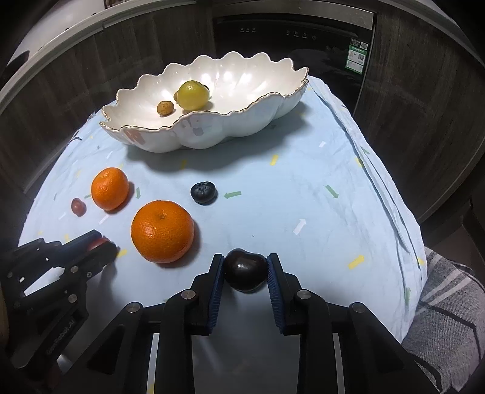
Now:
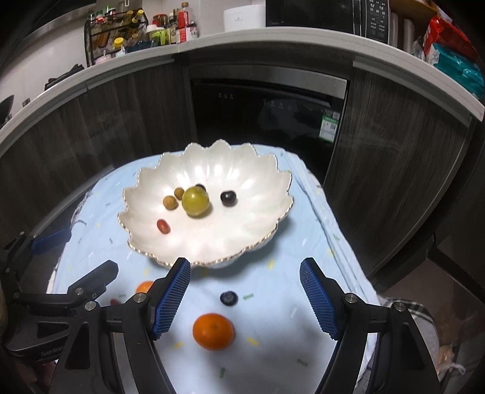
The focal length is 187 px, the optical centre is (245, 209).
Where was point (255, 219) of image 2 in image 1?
hidden
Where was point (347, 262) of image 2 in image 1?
[381, 179]
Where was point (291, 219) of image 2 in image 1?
[307, 122]
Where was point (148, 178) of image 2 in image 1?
[150, 83]
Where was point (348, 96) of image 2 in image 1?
[376, 32]
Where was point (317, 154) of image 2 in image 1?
[344, 87]
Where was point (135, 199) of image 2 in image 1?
[129, 101]
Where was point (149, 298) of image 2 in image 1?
on the gripper
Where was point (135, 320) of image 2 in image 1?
on the gripper
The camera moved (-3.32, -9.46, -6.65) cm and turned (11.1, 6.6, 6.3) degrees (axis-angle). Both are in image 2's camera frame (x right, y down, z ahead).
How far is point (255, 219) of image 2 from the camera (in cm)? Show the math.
Match in image 1: hidden, so can't triangulate
Estimated depth ≈ 30.7 cm
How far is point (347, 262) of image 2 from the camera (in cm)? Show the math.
Match in image 1: (381, 179)
Lens distortion: too large to triangulate
Estimated depth ≈ 24.6 cm
